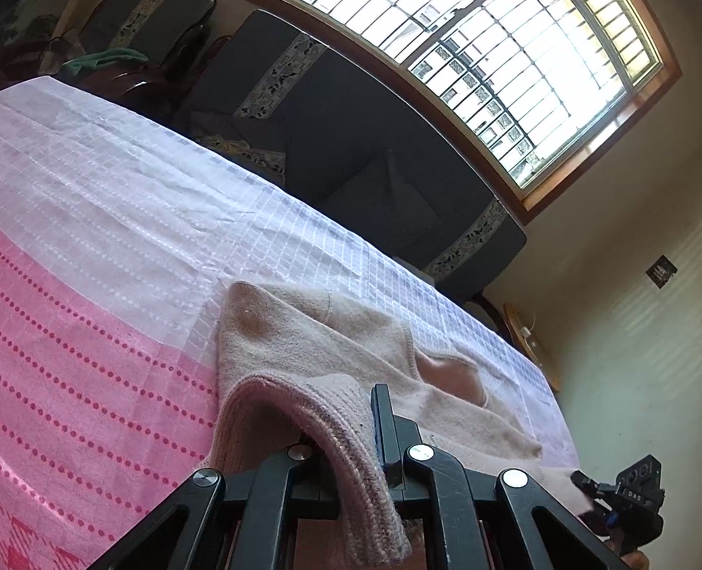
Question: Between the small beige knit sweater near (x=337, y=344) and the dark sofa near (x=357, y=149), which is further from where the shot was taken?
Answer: dark sofa

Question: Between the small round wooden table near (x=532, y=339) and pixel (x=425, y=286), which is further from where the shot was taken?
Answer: small round wooden table near (x=532, y=339)

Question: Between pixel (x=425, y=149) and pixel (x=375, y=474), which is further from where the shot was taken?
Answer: pixel (x=425, y=149)

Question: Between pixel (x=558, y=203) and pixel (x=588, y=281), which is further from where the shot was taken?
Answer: pixel (x=588, y=281)

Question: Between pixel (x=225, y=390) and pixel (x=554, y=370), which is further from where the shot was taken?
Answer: pixel (x=554, y=370)

